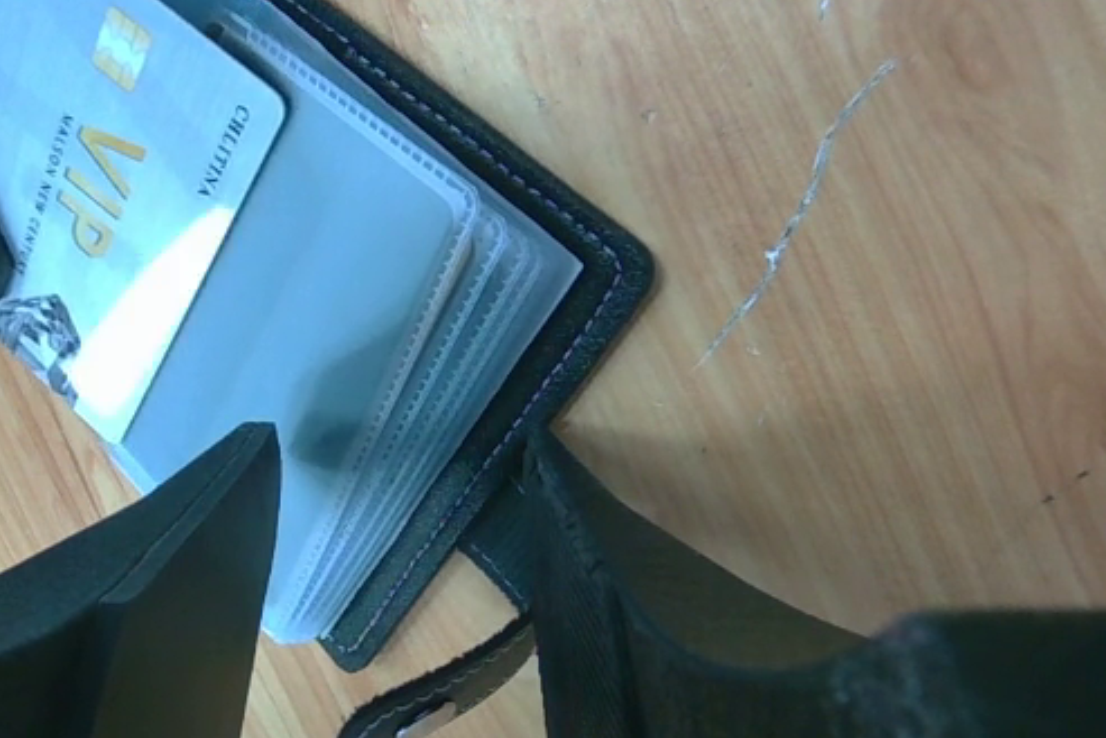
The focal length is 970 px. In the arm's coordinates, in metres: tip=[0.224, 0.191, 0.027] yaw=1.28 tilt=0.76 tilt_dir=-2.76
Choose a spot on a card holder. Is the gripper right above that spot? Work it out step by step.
Card holder: at (588, 297)
Where the gripper would land: (392, 446)
Offset right in the image ≈ 0.029 m
Offset up in the image ≈ 0.026 m
Image right, in the arm's axes = (cos(yaw), sin(yaw)) = (cos(1.28), sin(1.28)) = (0.287, 0.958)
Image up, in the arm's axes = (-sin(yaw), cos(yaw)) = (-0.958, 0.287)
Move = offset right × image right + offset up × image up = 0.029 × (0.287, 0.958) + 0.026 × (-0.958, 0.287) = (-0.017, 0.035) m
New position = tip + move = (0.224, 0.191) + (-0.017, 0.035) = (0.207, 0.226) m
Distance to move = √((-0.017)² + 0.035²) = 0.039 m
Lined up (within 0.02 m)? 0.039 ≥ 0.02, so no
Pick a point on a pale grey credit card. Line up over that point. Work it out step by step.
Pale grey credit card: at (113, 122)
Where the gripper would land: (392, 446)
Offset right in the image ≈ -0.049 m
Offset up in the image ≈ 0.047 m
Image right, in the arm's axes = (cos(yaw), sin(yaw)) = (cos(1.28), sin(1.28)) = (0.287, 0.958)
Image up, in the arm's axes = (-sin(yaw), cos(yaw)) = (-0.958, 0.287)
Move = offset right × image right + offset up × image up = -0.049 × (0.287, 0.958) + 0.047 × (-0.958, 0.287) = (-0.059, -0.033) m
New position = tip + move = (0.224, 0.191) + (-0.059, -0.033) = (0.165, 0.158) m
Distance to move = √((-0.059)² + (-0.033)²) = 0.068 m
Lined up before moving (within 0.02 m)? 0.068 ≥ 0.02, so no
